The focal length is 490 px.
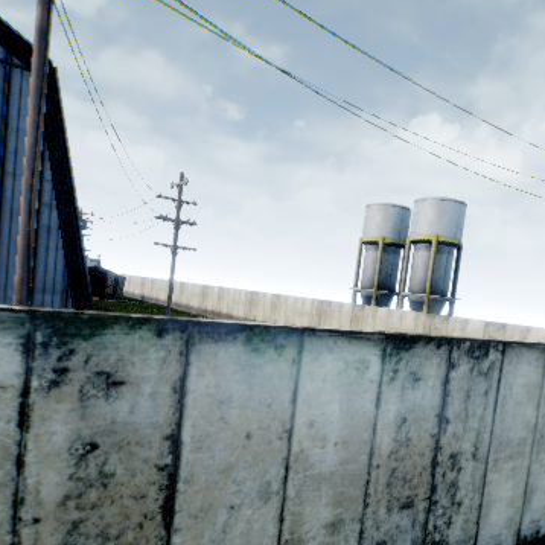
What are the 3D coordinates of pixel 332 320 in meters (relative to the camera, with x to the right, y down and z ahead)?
(4.75, 3.94, 37.72)

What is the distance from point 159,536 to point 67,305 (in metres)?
17.9

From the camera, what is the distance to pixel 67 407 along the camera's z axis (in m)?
3.71

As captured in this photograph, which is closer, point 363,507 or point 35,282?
point 363,507

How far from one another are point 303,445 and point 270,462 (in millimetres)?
427

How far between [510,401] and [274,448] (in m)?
4.26

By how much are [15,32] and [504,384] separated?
20.3 m

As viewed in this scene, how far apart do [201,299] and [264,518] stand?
177 feet

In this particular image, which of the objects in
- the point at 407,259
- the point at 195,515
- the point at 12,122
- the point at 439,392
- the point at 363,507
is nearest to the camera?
the point at 195,515

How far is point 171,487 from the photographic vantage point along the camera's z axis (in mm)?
4178

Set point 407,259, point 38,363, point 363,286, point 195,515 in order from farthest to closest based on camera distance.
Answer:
point 363,286, point 407,259, point 195,515, point 38,363

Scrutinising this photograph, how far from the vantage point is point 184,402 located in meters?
4.23

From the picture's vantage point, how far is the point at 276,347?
4.74m

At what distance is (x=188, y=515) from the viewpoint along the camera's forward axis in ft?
14.0

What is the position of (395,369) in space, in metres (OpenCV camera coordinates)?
(1.47, 1.18, 5.67)

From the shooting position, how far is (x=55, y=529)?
3.67 meters

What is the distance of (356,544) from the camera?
214 inches

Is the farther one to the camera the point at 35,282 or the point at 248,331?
the point at 35,282

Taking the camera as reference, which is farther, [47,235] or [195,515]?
[47,235]

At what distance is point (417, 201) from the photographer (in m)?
39.7

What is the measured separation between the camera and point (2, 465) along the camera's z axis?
11.4 feet

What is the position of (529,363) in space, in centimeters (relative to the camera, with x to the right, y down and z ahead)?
(397, 143, 729)

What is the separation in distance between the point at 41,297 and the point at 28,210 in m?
13.6
